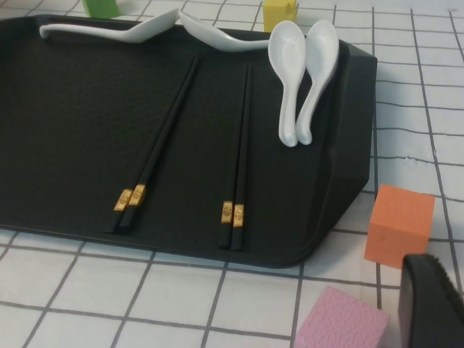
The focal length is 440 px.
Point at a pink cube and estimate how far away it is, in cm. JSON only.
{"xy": [340, 319], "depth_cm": 21.1}
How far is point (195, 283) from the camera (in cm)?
26.5
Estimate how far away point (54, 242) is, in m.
0.289
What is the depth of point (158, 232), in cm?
29.2
